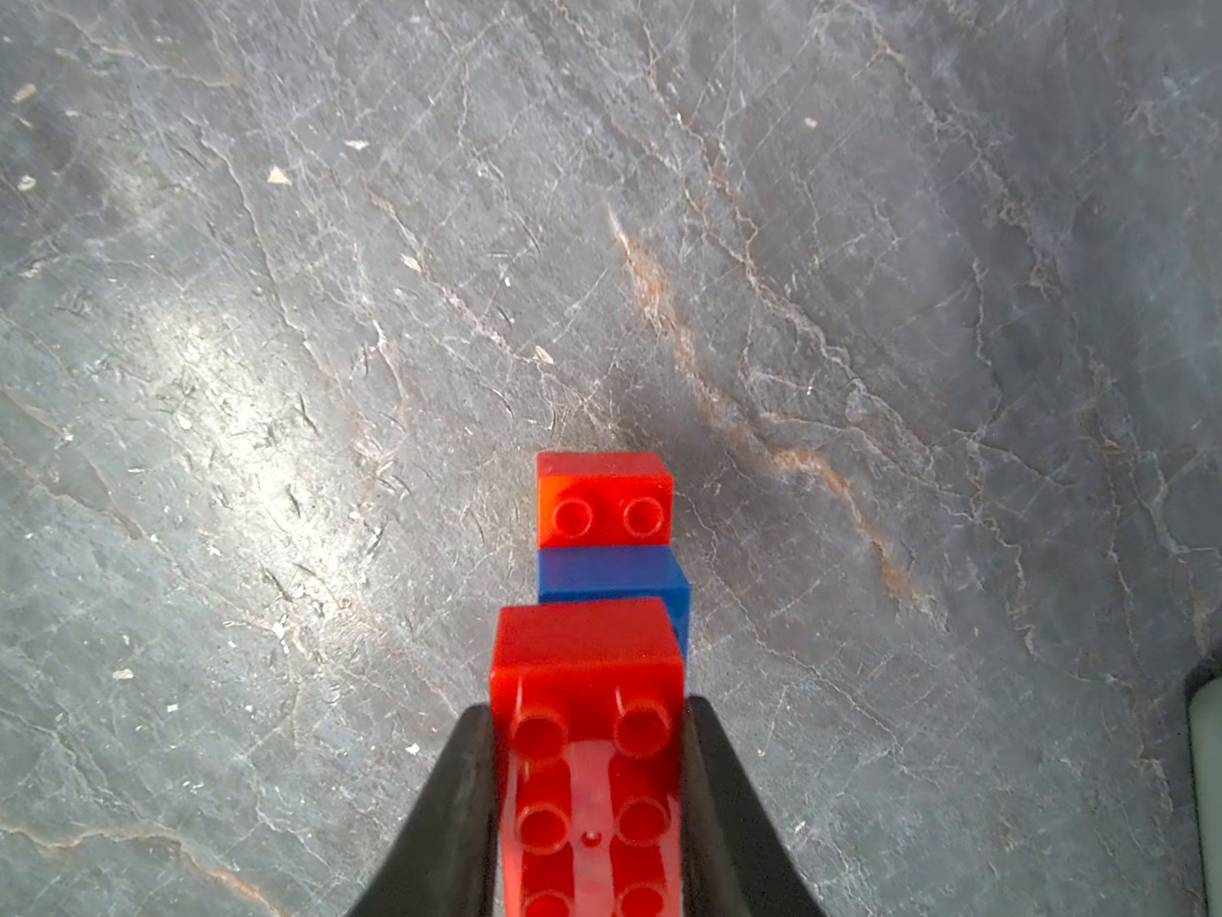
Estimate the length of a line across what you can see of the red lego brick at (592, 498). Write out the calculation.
Actual size ≈ 3.1 cm
Opposite edges: (538, 500), (672, 497)
Apparent size = √((672 - 538)² + (500 - 497)²) = 134 px
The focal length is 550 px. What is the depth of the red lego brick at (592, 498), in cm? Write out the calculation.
Depth = focal length × actual size / apparent size = 550 × 3.1 / 134 = 12.7 cm
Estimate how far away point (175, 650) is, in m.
0.189
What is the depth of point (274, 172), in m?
0.157
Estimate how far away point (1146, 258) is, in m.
0.187
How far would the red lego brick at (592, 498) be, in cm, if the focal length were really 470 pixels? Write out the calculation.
Depth = focal length × actual size / apparent size = 470 × 3.1 / 134 = 10.9 cm
